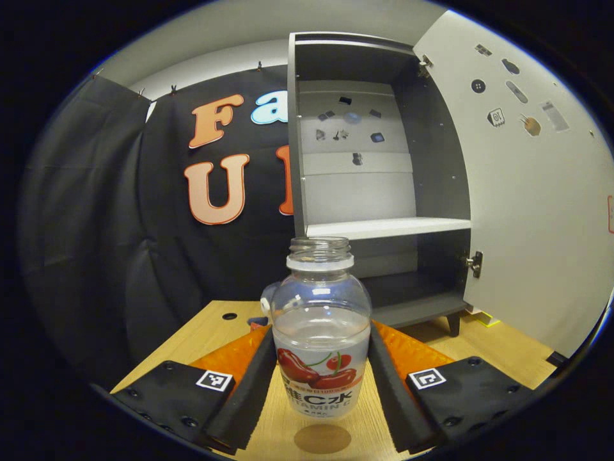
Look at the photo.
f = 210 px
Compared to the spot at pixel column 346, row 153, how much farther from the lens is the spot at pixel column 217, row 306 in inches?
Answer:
5.3
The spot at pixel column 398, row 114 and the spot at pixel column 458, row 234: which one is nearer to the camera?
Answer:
spot at pixel column 458, row 234
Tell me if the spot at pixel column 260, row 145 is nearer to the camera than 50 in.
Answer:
yes
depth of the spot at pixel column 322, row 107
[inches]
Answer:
23.9
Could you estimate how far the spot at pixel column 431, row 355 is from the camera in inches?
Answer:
3.0
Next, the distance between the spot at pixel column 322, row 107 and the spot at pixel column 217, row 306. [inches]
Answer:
38.1
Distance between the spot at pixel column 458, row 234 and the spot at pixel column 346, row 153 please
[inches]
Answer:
17.1
